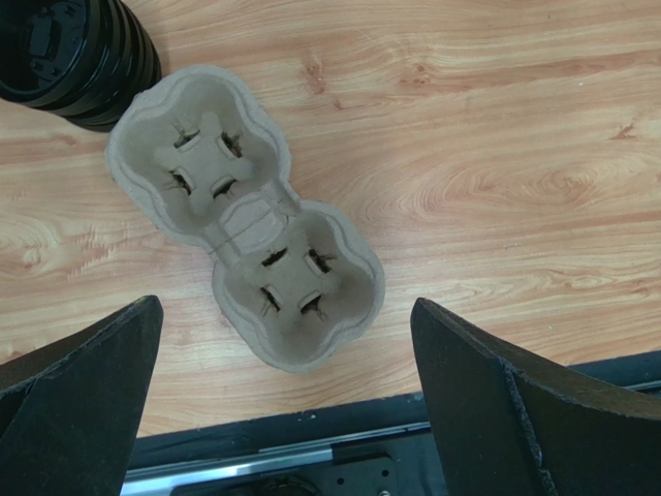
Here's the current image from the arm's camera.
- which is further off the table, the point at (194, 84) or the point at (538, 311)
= point at (194, 84)
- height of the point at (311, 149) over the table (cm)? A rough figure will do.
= 0
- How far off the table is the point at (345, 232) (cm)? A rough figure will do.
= 8
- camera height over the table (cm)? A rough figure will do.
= 38
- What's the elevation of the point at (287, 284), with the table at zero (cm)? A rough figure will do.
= 4
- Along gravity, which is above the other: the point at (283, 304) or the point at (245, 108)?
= point at (245, 108)
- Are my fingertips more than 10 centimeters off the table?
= yes
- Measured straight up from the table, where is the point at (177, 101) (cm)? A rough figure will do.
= 8
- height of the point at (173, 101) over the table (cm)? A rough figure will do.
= 8
